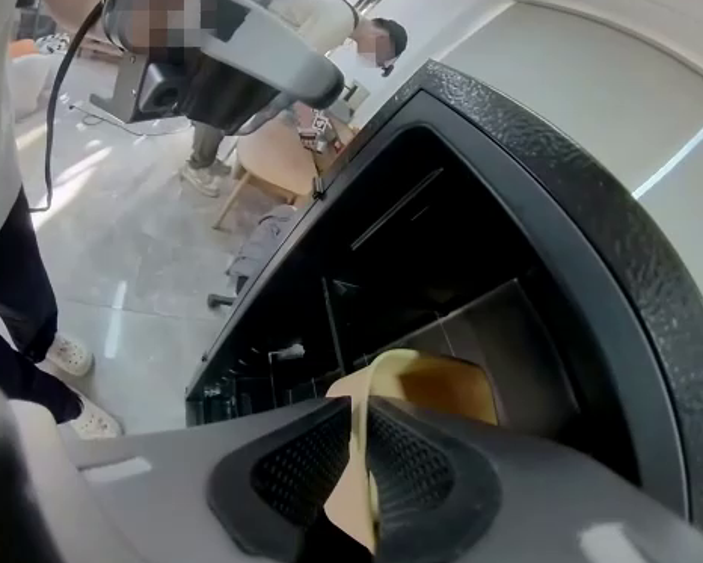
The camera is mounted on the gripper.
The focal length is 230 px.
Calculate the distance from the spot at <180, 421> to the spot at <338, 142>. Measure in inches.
73.6in
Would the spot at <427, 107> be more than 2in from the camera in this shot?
yes
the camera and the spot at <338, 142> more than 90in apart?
no
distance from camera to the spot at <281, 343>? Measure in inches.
12.5in
